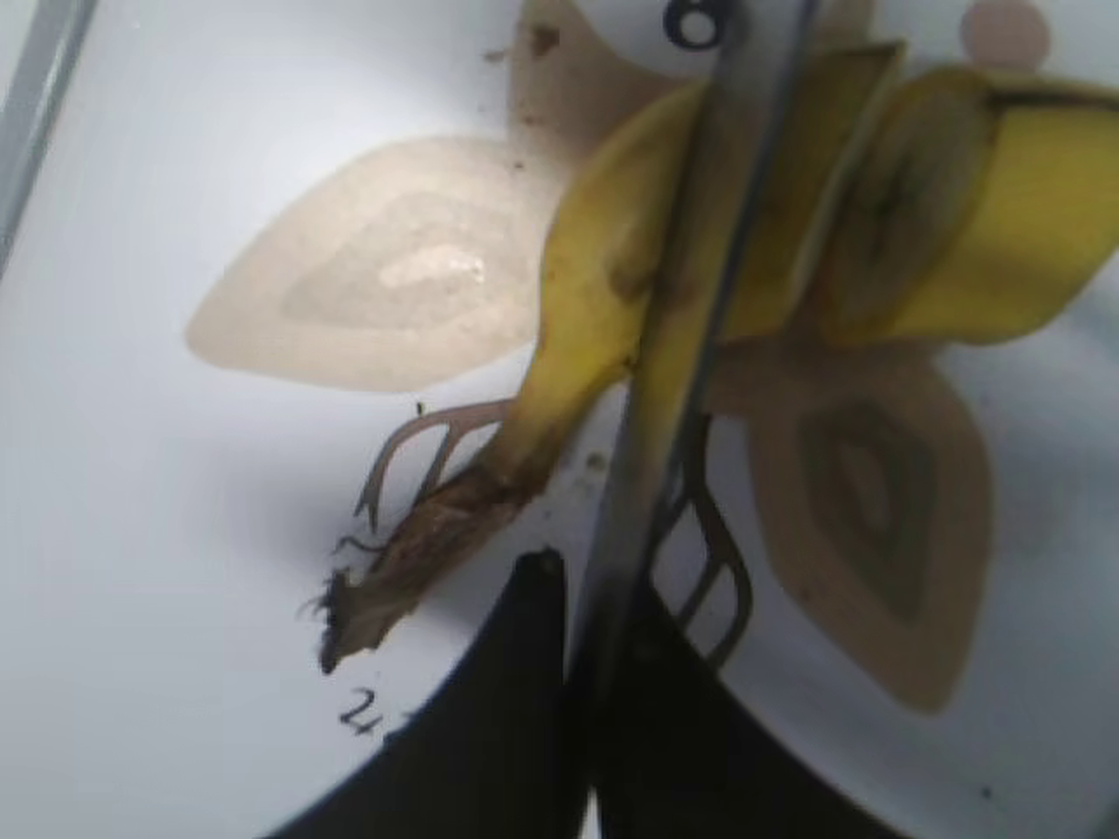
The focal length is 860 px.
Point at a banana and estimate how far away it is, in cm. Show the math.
Position in the image: (976, 222)
Edges: (968, 69), (968, 341)
Size in the image = 341 - 69 = 272 px
Actual size: about 3.3 cm
Depth = focal length * actual size / size in the image = 860 * 3.3 / 272 = 10.4 cm
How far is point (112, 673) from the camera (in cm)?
15.1
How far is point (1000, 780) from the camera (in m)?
0.152
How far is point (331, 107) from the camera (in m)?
0.128
